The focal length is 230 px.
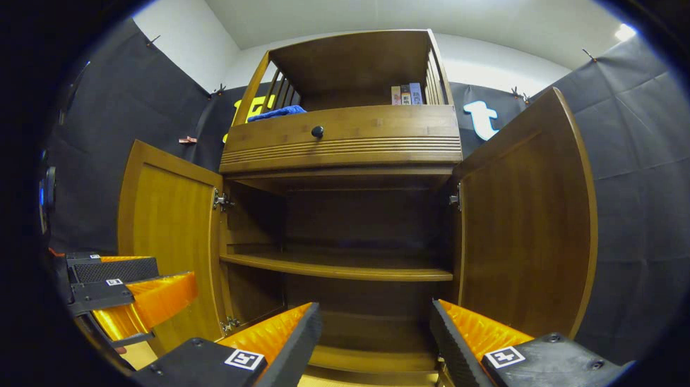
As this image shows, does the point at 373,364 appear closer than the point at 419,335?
Yes

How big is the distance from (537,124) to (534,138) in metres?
0.017

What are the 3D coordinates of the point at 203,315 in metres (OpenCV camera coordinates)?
(-0.343, 0.309, 0.373)

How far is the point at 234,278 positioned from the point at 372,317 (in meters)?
0.496

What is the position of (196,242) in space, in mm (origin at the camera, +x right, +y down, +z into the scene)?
(-335, 116, 415)

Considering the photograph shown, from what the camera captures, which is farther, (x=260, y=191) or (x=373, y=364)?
(x=260, y=191)

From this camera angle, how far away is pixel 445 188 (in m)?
0.475

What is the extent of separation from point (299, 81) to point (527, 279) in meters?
1.083

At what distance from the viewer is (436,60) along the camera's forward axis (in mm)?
491

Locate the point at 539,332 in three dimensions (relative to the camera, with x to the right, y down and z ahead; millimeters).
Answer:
(168, 141, 105)

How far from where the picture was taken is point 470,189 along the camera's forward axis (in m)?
0.327

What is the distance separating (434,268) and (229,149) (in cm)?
59.5

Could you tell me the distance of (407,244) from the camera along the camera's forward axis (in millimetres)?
729

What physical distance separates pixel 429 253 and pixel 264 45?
2.939 meters

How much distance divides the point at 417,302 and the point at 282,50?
1190 millimetres

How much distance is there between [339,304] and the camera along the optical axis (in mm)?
735

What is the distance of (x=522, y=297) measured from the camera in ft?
0.506

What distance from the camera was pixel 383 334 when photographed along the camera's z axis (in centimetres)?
54.9

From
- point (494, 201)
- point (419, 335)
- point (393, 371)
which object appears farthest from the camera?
point (419, 335)

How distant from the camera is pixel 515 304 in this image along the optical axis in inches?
6.35

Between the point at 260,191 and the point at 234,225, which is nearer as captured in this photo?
the point at 234,225

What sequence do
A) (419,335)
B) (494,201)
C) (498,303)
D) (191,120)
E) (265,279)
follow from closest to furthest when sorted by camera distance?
1. (498,303)
2. (494,201)
3. (419,335)
4. (265,279)
5. (191,120)

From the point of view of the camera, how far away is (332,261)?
55.4 cm
